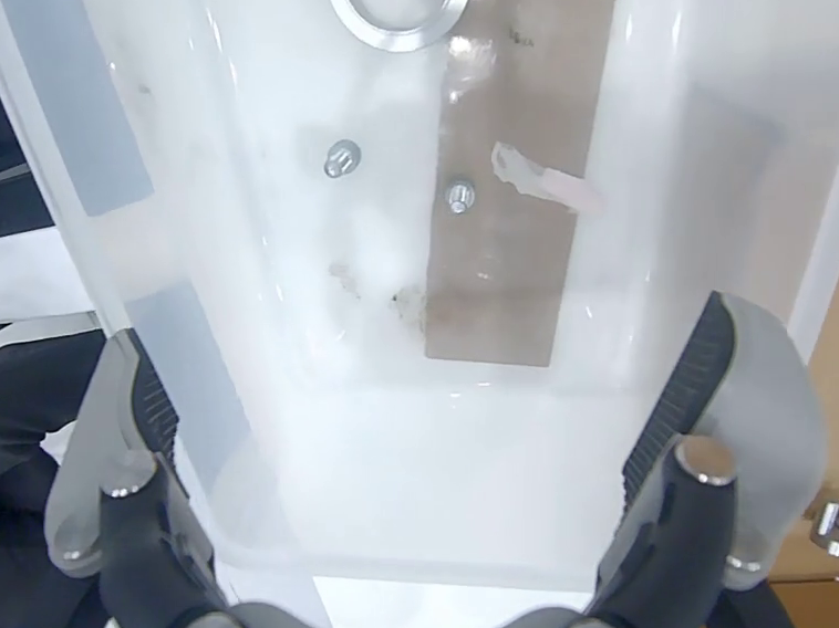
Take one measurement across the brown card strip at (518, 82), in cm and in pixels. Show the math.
Real size ~ 5.7 cm
Opposite edges: (445, 79), (598, 87)
Apparent size = sqrt((598 - 445)**2 + (87 - 79)**2) = 153 px
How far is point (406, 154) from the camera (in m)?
0.217
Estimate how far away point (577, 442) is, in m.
0.290
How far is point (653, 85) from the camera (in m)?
0.194
